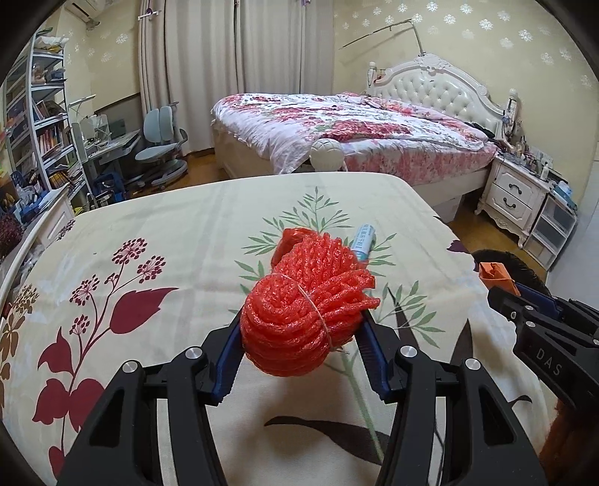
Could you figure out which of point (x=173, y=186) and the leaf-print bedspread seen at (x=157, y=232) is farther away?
Point (x=173, y=186).
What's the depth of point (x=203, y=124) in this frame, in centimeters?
224.2cm.
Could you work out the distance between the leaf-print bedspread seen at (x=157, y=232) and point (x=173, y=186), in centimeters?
198.1cm.
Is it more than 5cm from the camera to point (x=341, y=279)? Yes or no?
Yes.
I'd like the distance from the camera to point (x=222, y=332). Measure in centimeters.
8.8cm.
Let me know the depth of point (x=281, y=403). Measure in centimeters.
12.7cm.
